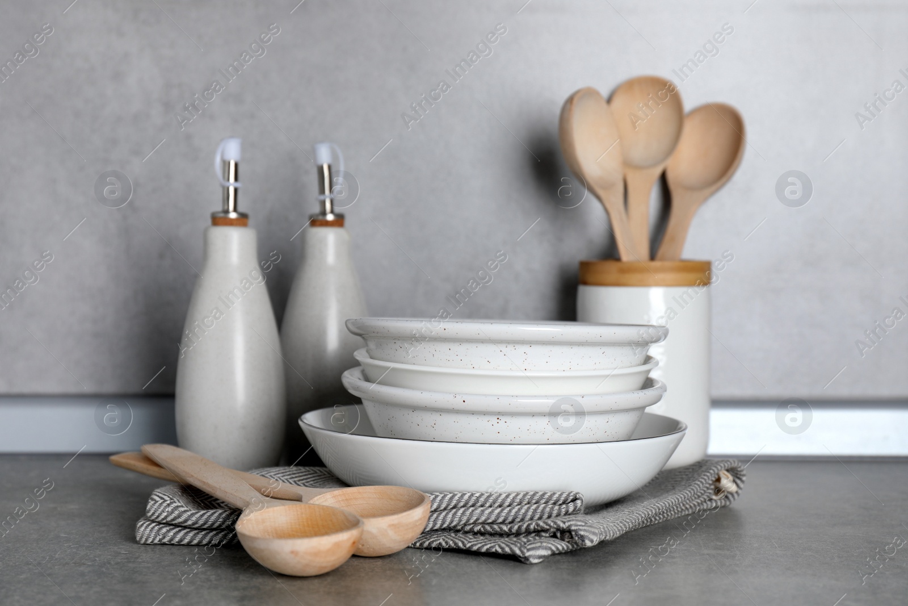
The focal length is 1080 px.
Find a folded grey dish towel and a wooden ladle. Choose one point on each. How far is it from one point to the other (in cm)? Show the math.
Folded grey dish towel: pixel (476, 513), depth ≈ 56.3 cm
Wooden ladle: pixel (366, 501), depth ≈ 57.0 cm
Offset in the image plane ≈ 5.8 cm
Depth offset = 57.0 − 56.3 = 0.7 cm
Total distance = √(offset in the image plane² + depth offset²) = √(5.8² + 0.7²) = 5.8 cm
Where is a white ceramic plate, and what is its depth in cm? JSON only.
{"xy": [490, 460], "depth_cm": 56.3}
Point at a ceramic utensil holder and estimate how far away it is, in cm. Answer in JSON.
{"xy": [671, 310], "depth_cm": 72.7}
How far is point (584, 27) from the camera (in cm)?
82.0
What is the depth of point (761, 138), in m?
0.823
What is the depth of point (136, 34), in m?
0.819
